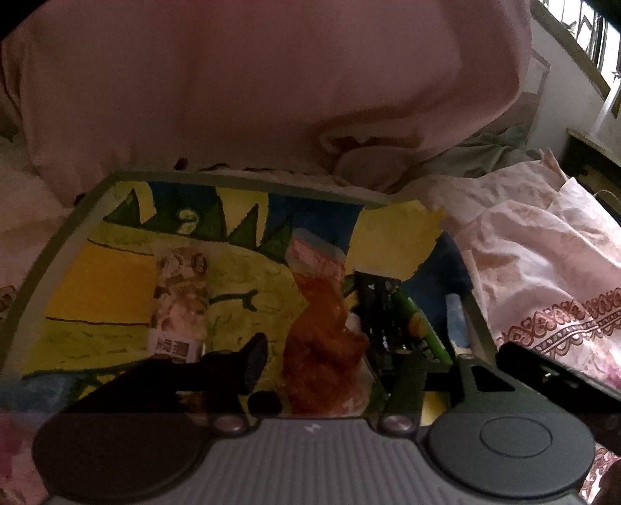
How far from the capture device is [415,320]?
203 mm

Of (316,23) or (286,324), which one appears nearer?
(286,324)

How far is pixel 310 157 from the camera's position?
459 millimetres

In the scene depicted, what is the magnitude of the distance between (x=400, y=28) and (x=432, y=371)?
0.41 m

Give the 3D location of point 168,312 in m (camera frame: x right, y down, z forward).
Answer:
(-0.085, 0.025, 0.152)

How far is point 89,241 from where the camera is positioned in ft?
0.68

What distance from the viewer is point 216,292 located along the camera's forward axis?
0.21m

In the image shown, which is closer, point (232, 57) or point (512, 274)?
point (512, 274)

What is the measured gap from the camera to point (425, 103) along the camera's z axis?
0.34 m

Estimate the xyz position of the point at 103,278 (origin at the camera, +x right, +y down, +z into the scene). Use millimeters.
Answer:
(-169, 7, 187)

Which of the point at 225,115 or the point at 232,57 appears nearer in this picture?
the point at 232,57

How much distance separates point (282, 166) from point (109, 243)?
0.32 meters

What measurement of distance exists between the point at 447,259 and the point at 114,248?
0.31 m

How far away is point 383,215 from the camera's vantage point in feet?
0.96

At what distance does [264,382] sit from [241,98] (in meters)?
0.38

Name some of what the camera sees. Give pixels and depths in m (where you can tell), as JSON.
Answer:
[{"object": "pink garment", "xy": [252, 85], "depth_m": 0.343}, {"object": "cardboard tray", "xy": [58, 256]}]

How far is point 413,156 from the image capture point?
1.300ft

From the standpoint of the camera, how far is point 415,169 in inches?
17.66
